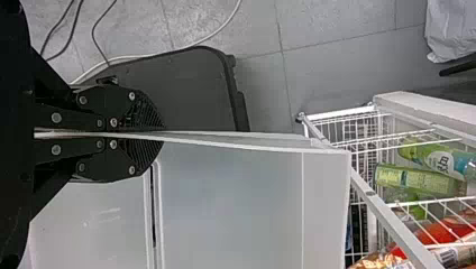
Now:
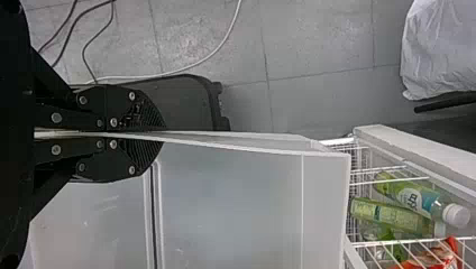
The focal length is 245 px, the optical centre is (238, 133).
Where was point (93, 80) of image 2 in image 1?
[105, 61]
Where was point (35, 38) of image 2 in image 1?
[43, 23]
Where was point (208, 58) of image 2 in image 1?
[219, 31]
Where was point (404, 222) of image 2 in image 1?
[433, 186]
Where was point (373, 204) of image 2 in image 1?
[399, 170]
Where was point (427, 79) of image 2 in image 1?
[456, 37]
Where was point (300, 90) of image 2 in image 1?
[316, 59]
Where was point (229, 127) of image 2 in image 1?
[244, 102]
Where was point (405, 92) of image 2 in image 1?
[430, 54]
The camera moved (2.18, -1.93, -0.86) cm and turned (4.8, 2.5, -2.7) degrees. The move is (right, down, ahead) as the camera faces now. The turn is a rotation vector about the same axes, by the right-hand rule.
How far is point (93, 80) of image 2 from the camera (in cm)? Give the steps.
In image 1: (105, 61)
Lens distortion: small
Without the rotation = (105, 61) rotated by (-4.8, -2.5, 2.7) degrees = (97, 75)
Disparity in y = 75 - 80 = -5 px, too small to triangulate
Depth by eye: about 102.4 cm
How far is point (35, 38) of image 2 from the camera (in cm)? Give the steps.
In image 1: (43, 23)
Lens distortion: small
Without the rotation = (43, 23) rotated by (-4.8, -2.5, 2.7) degrees = (37, 34)
Disparity in y = 34 - 38 = -4 px, too small to triangulate
Depth by eye: about 100.9 cm
